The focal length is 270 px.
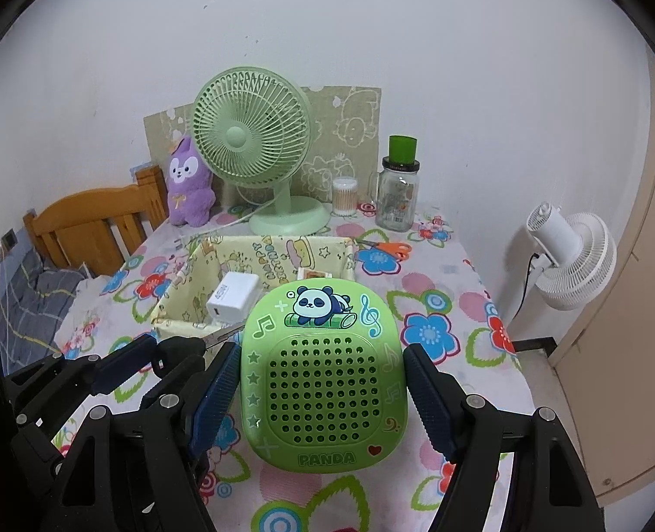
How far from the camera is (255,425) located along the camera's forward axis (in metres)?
0.092

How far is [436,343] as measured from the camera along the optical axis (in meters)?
0.310

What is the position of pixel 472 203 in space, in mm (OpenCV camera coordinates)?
(388, -170, 627)

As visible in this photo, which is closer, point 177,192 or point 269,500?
point 269,500

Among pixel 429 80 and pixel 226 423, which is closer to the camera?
pixel 226 423

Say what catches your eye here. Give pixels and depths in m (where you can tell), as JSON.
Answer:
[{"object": "green panda case", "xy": [325, 385], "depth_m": 0.105}, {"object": "key blade", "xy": [223, 335]}]

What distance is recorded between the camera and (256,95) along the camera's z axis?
1.033 feet

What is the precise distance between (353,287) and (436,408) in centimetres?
7.0

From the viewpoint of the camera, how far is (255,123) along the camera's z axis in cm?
34.1

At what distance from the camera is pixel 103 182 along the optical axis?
1.968 ft

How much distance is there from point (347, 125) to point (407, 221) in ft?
0.834

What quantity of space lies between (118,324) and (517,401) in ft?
1.909

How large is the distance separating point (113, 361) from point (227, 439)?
16.7 cm

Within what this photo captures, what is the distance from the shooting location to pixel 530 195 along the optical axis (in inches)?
23.09

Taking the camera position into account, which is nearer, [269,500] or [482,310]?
[269,500]

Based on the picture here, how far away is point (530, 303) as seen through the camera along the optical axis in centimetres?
86.1

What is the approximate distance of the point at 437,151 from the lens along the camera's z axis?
1.832 ft

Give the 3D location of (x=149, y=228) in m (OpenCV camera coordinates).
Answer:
(-0.559, -0.126, 0.700)
